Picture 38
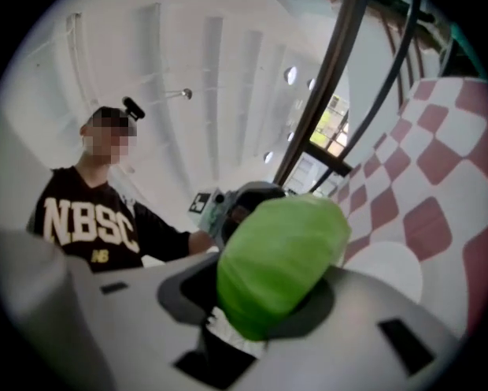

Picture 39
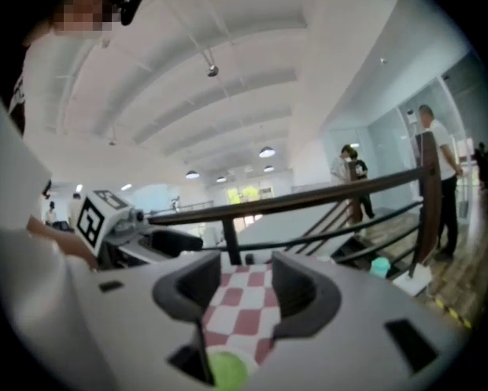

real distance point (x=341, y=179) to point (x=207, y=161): 6.21 m
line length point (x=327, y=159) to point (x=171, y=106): 4.50 m
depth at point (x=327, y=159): 2.65 m
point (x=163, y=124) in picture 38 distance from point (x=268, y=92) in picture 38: 4.32 m
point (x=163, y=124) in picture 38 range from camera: 2.18 m
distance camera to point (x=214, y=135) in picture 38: 3.75 m
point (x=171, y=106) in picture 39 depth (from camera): 2.57 m
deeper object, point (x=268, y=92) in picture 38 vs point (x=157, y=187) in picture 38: point (x=268, y=92) in picture 38
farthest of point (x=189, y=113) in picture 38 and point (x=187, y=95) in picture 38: point (x=189, y=113) in picture 38
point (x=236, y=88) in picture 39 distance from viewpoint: 2.48 m
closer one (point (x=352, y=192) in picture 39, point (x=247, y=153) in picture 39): point (x=352, y=192) in picture 39
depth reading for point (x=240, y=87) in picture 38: 3.10 m
